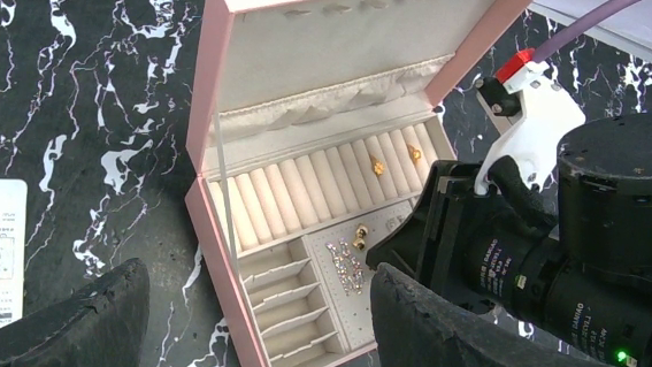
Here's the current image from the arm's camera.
the box located at [347, 31] lateral side - Right.
the box located at [347, 31] depth value - 0.31 m.
